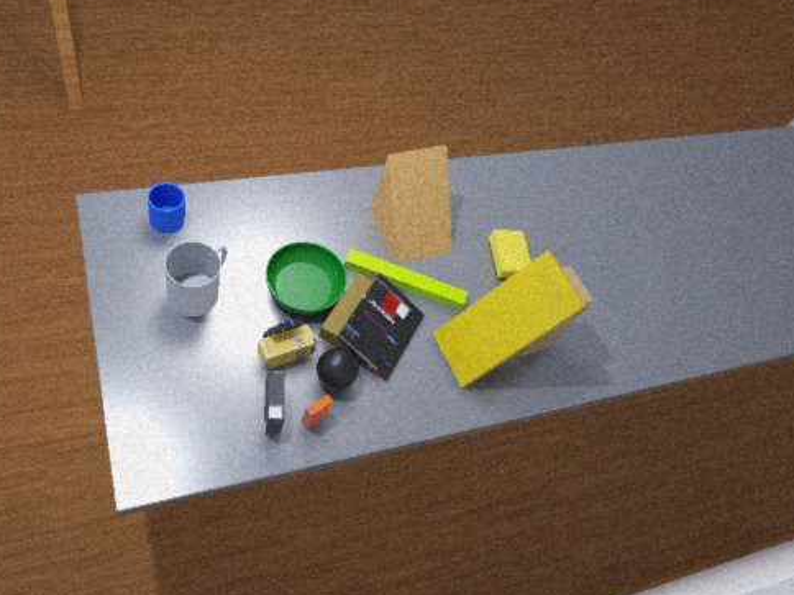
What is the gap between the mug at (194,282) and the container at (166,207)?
Approx. 8.7 cm.
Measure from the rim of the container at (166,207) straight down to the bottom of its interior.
Approx. 6.0 cm.
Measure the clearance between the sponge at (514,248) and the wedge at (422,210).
Approx. 7.7 cm.
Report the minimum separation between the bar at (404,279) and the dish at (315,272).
Approx. 1.8 cm.
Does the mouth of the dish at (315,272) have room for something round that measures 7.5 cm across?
Yes.
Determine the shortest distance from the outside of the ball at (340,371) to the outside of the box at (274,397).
Approx. 5.5 cm.
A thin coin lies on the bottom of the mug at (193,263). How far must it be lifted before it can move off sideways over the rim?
Approx. 8.8 cm.
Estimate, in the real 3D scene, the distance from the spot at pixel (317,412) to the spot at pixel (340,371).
Approx. 7.3 cm.
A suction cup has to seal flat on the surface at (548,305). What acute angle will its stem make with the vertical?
Approx. 53 degrees.
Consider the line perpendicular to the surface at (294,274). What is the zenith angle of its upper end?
Approx. 0 degrees.
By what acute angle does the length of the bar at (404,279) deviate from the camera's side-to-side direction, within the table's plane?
Approx. 15 degrees.
